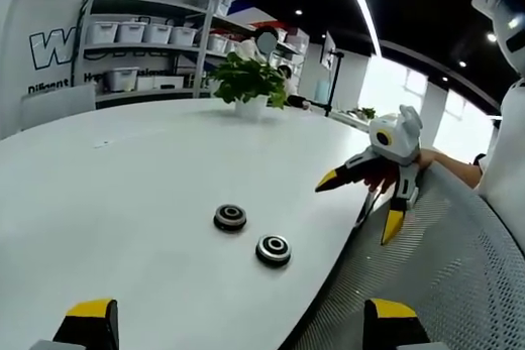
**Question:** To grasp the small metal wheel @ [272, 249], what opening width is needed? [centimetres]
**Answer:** 4.2cm

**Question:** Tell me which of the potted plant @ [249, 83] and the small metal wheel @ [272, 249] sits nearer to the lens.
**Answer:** the small metal wheel

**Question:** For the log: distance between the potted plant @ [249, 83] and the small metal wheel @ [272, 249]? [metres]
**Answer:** 0.791m

